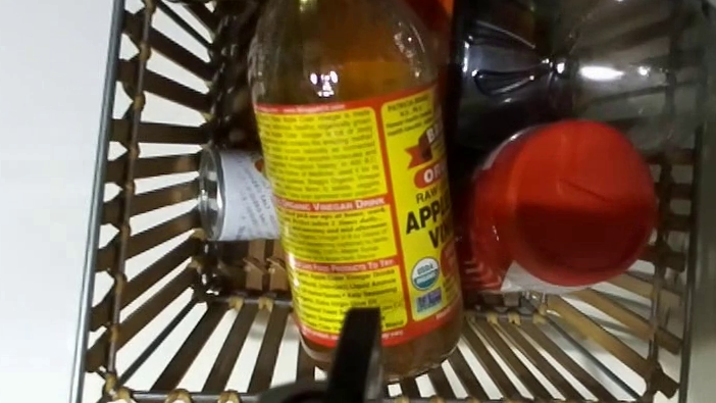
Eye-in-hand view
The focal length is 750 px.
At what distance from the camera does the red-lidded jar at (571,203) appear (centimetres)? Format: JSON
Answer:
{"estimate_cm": 27.4}
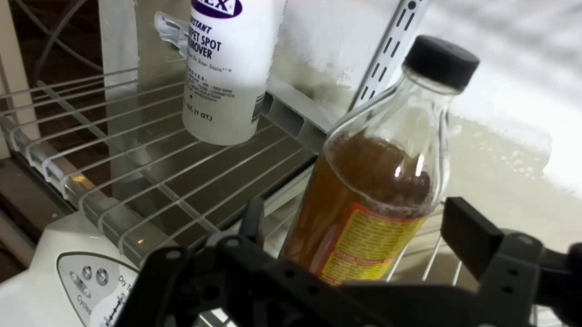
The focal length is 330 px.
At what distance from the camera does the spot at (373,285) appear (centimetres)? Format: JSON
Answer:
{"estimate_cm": 9.5}
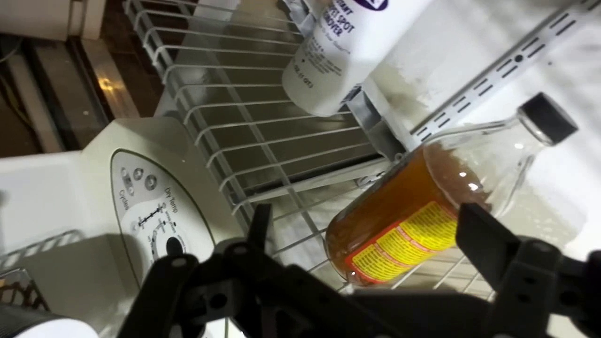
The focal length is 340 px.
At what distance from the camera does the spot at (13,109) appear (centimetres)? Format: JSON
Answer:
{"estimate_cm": 124.8}
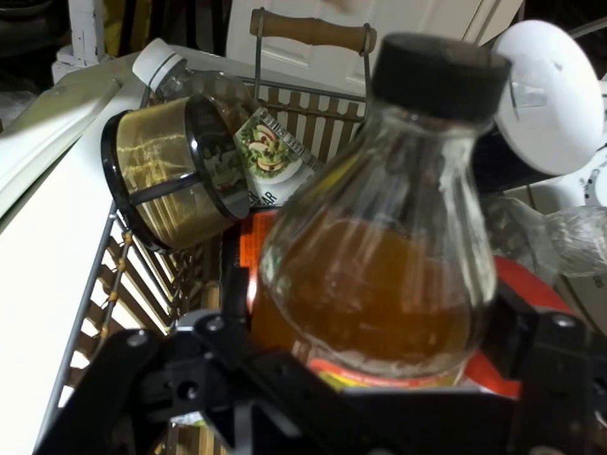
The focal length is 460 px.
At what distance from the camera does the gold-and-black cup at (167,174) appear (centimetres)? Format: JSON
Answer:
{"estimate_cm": 22.6}
